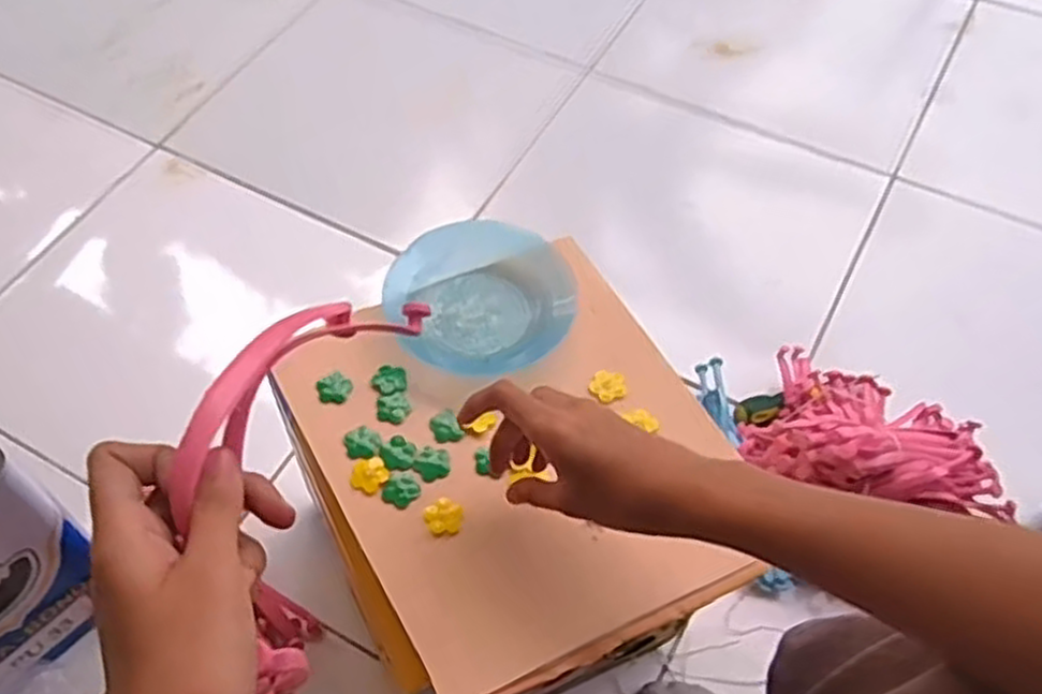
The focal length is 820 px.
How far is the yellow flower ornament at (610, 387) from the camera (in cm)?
54.5
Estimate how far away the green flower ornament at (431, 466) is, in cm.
52.5
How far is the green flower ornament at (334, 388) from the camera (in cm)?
55.0
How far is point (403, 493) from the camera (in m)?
0.515
